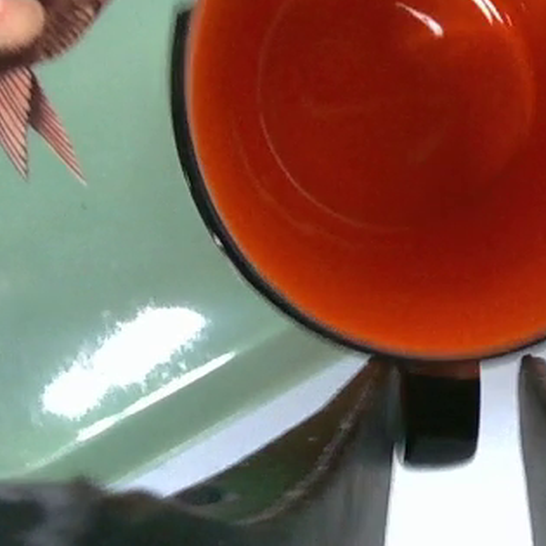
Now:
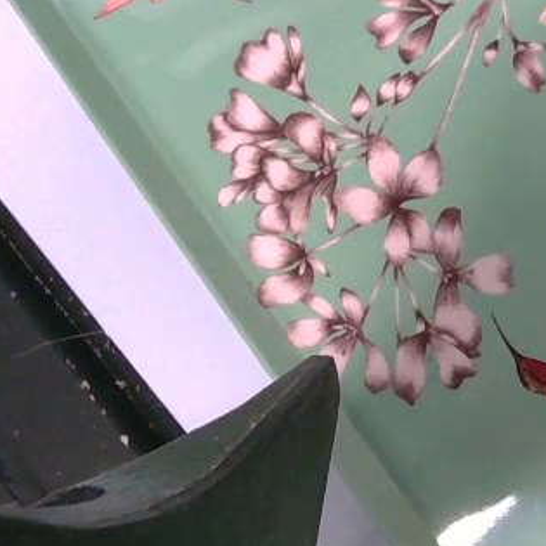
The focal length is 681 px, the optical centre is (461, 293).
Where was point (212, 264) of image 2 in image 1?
out of view
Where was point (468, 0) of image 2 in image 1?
out of view
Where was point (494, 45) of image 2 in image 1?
out of view
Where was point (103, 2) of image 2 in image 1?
out of view
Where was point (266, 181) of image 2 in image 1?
out of view
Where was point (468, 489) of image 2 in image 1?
out of view
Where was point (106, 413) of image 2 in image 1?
out of view
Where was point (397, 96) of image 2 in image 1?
out of view
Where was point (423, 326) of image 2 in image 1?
out of view
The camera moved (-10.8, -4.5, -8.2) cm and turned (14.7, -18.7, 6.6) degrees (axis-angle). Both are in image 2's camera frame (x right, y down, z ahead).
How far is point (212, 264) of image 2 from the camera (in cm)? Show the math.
Same point in image 1: out of view, so can't triangulate
Depth ≈ 29.7 cm
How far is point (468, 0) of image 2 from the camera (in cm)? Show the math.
Same point in image 1: out of view, so can't triangulate
Depth ≈ 29.2 cm
